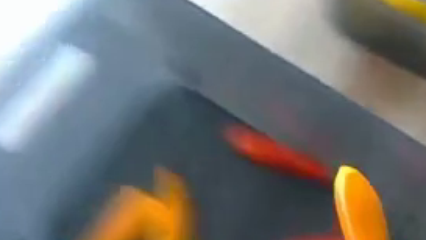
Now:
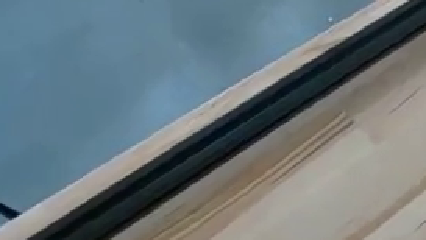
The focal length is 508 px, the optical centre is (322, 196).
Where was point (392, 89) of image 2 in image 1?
out of view
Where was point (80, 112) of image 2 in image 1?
out of view
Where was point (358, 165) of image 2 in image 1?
out of view
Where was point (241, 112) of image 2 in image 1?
out of view
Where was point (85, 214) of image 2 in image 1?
out of view
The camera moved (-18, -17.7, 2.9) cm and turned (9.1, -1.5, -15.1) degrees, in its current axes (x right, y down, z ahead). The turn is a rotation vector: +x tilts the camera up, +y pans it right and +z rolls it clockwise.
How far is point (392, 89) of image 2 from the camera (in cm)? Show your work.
In image 1: out of view, so can't triangulate
Depth by eye ≈ 36.6 cm
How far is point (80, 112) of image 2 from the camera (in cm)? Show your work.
In image 1: out of view, so can't triangulate
Depth by eye ≈ 133.5 cm
